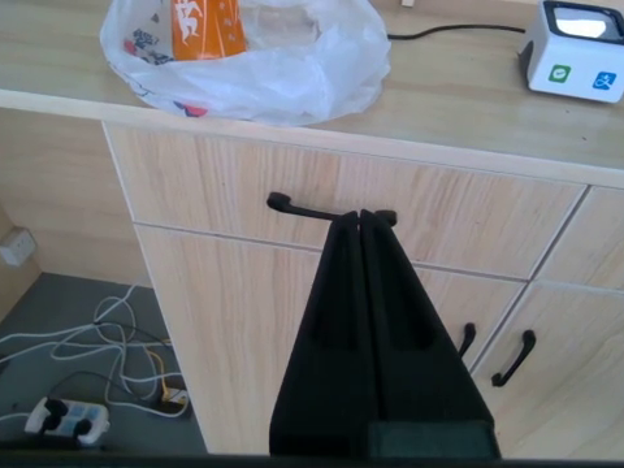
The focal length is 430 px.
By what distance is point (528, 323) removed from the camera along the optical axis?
51.6 cm

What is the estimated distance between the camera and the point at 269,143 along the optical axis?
0.402m

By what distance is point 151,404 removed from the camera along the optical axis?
1.174m

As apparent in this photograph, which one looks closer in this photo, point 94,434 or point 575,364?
point 575,364

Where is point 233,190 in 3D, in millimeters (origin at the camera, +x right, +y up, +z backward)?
(-77, 43, -449)

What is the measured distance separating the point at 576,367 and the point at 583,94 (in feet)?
1.143

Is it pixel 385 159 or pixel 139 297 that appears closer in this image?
pixel 385 159

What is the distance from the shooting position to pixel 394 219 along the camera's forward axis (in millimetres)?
430

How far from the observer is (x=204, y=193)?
1.501 feet

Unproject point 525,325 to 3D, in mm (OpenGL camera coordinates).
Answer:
(263, -112, -521)

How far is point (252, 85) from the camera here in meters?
0.320

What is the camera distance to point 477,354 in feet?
1.885

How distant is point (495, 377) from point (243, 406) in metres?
0.444

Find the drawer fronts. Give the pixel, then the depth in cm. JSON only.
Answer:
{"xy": [225, 181], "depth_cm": 44.3}

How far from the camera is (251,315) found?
594 millimetres

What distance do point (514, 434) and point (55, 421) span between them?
1.058 m

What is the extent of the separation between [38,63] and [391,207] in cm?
38.4

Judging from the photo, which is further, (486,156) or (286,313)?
(286,313)
